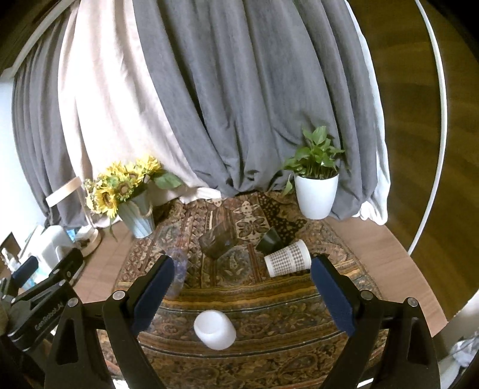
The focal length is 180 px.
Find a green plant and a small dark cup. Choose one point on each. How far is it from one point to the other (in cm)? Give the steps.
Green plant: at (315, 176), depth: about 49.9 cm
Small dark cup: at (268, 241), depth: about 44.6 cm
Difference across the image: about 22.6 cm
Depth difference = 49.9 - 44.6 = 5.3 cm
Distance = sqrt(difference across the image^2 + depth difference^2) = sqrt(22.6^2 + 5.3^2) = 23.2 cm
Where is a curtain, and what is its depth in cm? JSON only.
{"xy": [224, 104], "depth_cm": 52.1}
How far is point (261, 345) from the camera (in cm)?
26.6
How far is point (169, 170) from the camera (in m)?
0.63
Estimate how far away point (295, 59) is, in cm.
37.9
